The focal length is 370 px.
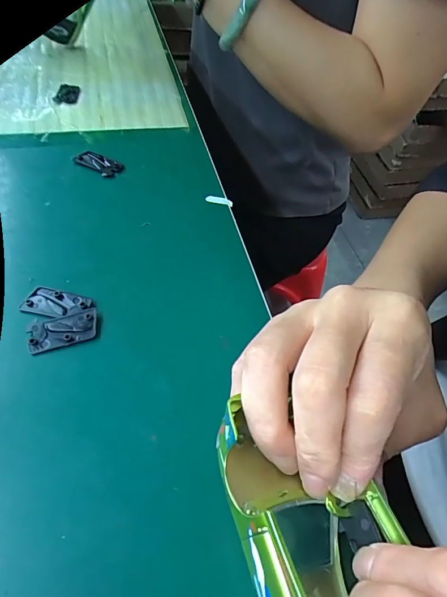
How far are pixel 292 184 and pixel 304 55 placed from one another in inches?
7.32

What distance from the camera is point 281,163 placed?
0.479 meters

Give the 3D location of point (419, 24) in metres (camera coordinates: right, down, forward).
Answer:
(0.149, -0.208, 0.284)

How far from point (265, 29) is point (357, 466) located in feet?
1.068

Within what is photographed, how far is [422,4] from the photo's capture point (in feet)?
0.900

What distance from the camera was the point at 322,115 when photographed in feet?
1.154

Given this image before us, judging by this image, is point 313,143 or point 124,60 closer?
point 124,60

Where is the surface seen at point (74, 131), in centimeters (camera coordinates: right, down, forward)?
(-11.9, -13.4, 30.0)

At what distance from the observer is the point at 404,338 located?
137 millimetres

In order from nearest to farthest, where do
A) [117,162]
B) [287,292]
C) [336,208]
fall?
[117,162] < [336,208] < [287,292]

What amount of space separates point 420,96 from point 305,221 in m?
0.217

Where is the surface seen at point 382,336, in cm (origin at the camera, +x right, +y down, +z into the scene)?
(5.9, 1.4, 13.9)

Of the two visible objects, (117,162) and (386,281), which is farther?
(117,162)

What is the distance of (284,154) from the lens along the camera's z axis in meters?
0.471

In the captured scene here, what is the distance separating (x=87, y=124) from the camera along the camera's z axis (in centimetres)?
30.6

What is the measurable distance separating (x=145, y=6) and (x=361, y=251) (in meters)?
1.109

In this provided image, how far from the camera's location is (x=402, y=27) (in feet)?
0.955

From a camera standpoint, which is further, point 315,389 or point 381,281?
point 381,281

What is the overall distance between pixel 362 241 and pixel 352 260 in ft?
0.542

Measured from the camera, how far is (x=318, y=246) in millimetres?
586

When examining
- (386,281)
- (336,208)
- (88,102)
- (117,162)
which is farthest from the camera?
(336,208)

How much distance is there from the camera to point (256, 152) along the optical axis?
477mm

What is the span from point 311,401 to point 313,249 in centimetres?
48.9
